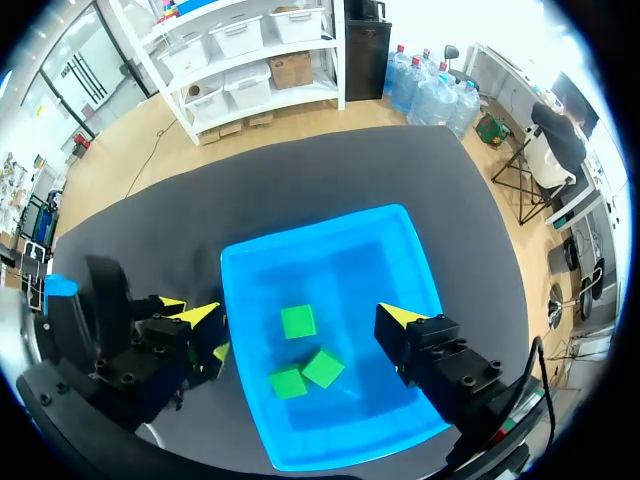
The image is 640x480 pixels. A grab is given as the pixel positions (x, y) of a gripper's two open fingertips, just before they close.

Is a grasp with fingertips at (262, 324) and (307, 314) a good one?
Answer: No

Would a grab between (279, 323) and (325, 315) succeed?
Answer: Yes

